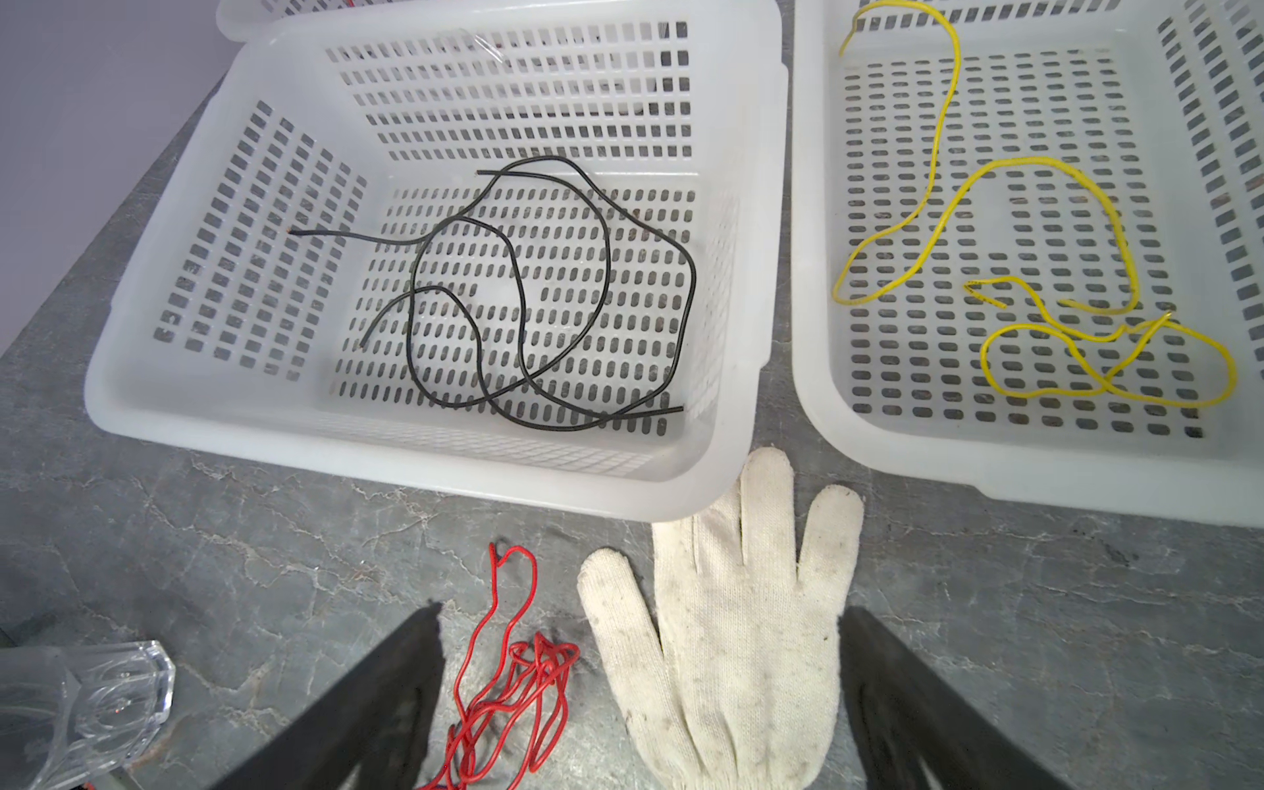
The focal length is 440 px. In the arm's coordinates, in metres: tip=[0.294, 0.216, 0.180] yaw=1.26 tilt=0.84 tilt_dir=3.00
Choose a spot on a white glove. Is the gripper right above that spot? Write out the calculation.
White glove: at (726, 686)
Spot straight below the gripper: (687, 586)
Offset right in the image ≈ 0.017 m
Offset up in the image ≈ -0.044 m
Image right, in the arm's axes = (cos(yaw), sin(yaw)) = (cos(1.26), sin(1.26)) = (0.306, 0.952)
Image up, in the arm's axes = (-sin(yaw), cos(yaw)) = (-0.952, 0.306)
Move = offset right × image right + offset up × image up = 0.017 × (0.306, 0.952) + (-0.044) × (-0.952, 0.306) = (0.047, 0.003) m
New position = tip + move = (0.294, 0.216) + (0.047, 0.003) = (0.341, 0.219) m
Distance to move = √(0.047² + 0.003²) = 0.047 m
Lined up (within 0.02 m)? 0.047 ≥ 0.02, so no
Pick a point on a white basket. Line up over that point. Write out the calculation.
White basket: at (362, 110)
Spot straight below the gripper: (687, 586)
Offset right in the image ≈ -0.223 m
Offset up in the image ≈ 0.308 m
Image right, in the arm's axes = (cos(yaw), sin(yaw)) = (cos(1.26), sin(1.26)) = (0.306, 0.952)
Image up, in the arm's axes = (-sin(yaw), cos(yaw)) = (-0.952, 0.306)
Move = offset right × image right + offset up × image up = -0.223 × (0.306, 0.952) + 0.308 × (-0.952, 0.306) = (-0.361, -0.118) m
New position = tip + move = (0.294, 0.216) + (-0.361, -0.118) = (-0.067, 0.098) m
Distance to move = √((-0.361)² + (-0.118)²) = 0.380 m
Lined up to begin with (within 0.02 m)? 0.380 ≥ 0.02, so no
